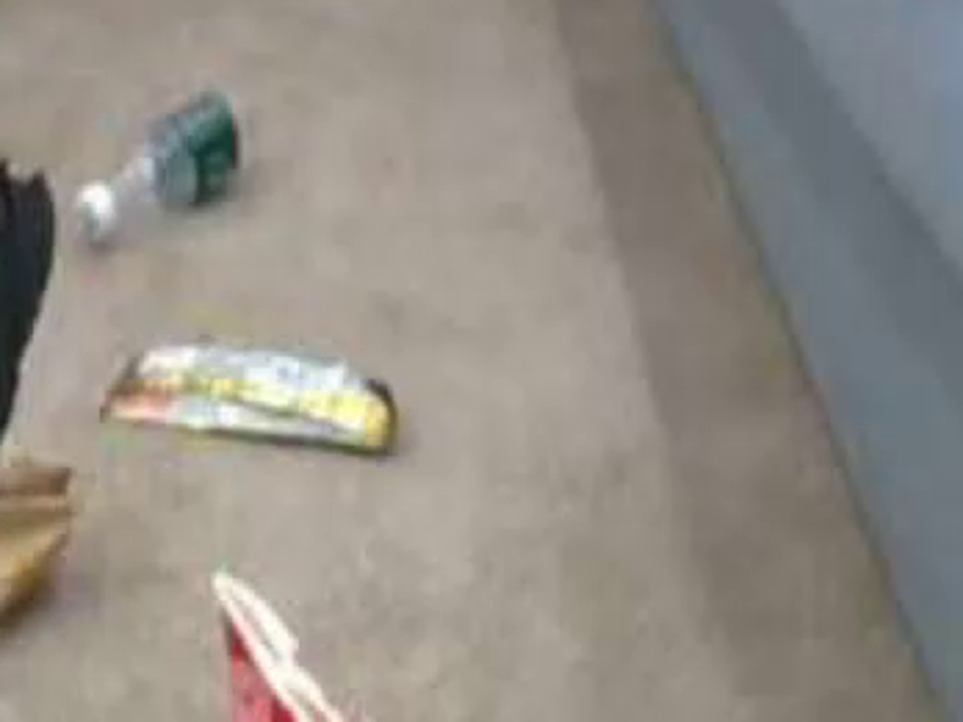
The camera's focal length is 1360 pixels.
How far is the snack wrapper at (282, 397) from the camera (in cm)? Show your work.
True size ≈ 19.8 cm
Endpoints: (118, 376), (393, 412)
Size in the image = sqrt((393 - 118)^2 + (412 - 376)^2) = 277 px
Depth = focal length * true size / size in the image = 1360 * 19.8 / 277 = 97.2 cm
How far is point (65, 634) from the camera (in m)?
0.755
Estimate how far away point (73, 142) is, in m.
1.287
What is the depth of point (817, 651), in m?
0.761
